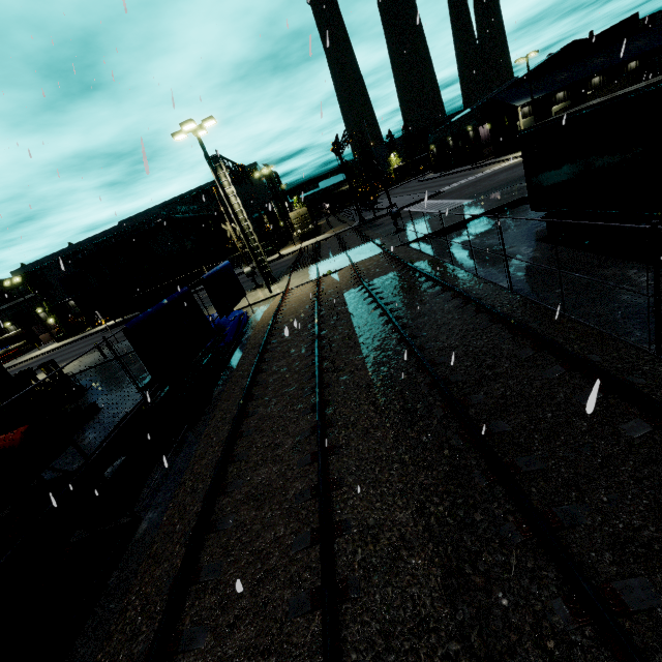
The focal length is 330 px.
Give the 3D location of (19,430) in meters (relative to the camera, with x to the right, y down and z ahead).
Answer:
(-4.81, 1.54, 5.11)

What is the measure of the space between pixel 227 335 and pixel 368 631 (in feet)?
46.2

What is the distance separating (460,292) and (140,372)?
1507 centimetres

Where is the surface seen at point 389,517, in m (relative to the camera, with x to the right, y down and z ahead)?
(0.78, 2.48, 4.39)

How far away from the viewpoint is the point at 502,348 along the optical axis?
22.1 feet

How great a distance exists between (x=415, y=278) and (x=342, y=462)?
29.2ft

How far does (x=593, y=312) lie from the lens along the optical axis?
6.90 metres

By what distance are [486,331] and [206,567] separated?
684cm

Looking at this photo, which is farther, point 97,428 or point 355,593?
point 97,428

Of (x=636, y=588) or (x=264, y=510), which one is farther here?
(x=264, y=510)

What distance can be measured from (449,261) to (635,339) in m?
8.55

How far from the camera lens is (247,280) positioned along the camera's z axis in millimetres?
33094

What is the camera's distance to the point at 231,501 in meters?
5.68

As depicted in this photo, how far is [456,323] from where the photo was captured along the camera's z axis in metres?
8.38

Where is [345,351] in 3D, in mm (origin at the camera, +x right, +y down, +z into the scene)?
(428, 575, 9438)

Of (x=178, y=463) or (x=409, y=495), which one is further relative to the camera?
(x=178, y=463)

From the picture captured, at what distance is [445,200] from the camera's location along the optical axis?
3188 cm

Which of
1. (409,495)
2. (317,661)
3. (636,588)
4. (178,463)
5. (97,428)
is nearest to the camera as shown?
(636,588)

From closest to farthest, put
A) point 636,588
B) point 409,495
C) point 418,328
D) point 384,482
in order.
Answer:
point 636,588 < point 409,495 < point 384,482 < point 418,328

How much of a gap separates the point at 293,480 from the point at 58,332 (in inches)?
2298

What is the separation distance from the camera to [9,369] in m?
42.3

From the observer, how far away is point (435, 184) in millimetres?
51969

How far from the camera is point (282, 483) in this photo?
561 centimetres
